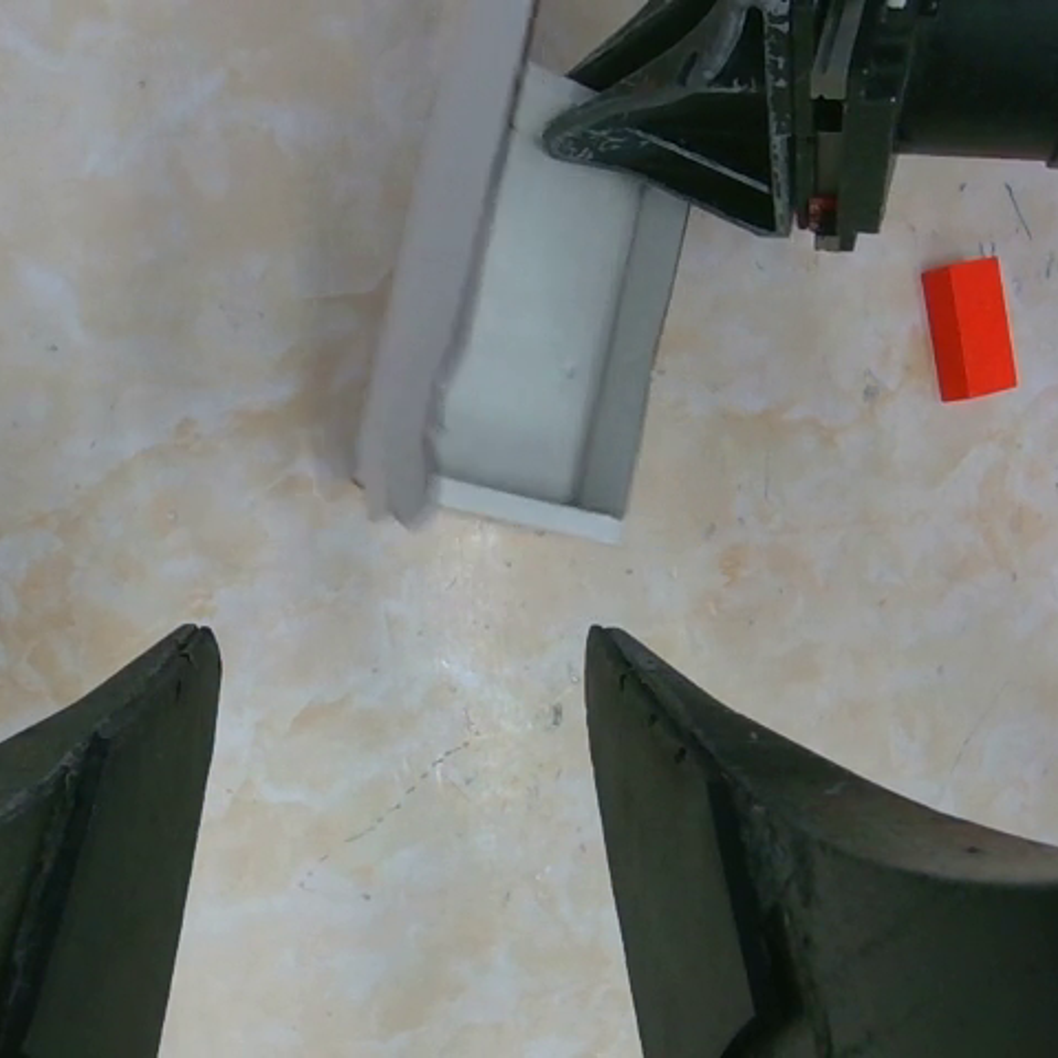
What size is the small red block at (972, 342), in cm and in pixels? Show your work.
True size ≈ 4.9 cm
Opposite edges: (960, 264), (980, 394)
Apparent size = sqrt((980 - 960)^2 + (394 - 264)^2) = 132 px
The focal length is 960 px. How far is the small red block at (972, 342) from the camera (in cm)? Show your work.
Depth = focal length * true size / apparent size = 960 * 4.9 / 132 = 35.6 cm
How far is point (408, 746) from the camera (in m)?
0.30
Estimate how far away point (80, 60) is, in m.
0.27
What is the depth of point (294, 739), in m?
0.29
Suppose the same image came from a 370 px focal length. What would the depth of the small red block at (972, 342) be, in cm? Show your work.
Depth = focal length * true size / apparent size = 370 * 4.9 / 132 = 13.7 cm
